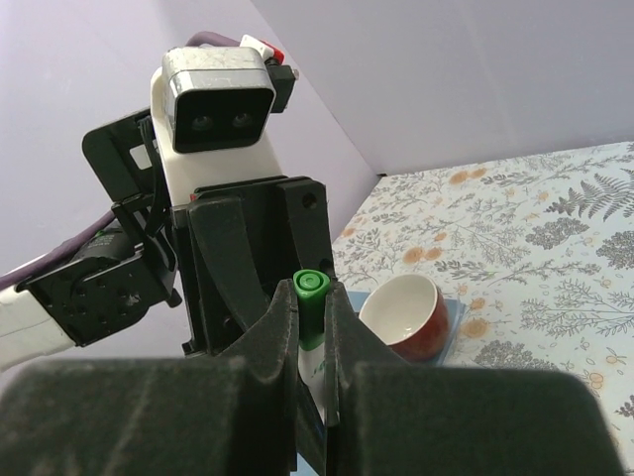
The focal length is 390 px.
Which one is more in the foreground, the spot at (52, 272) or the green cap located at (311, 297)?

The closer one is the green cap located at (311, 297).

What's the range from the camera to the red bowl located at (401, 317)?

52.6 centimetres, roughly.

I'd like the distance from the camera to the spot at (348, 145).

Around 95.9 centimetres.

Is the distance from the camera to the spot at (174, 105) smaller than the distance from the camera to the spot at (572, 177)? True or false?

true

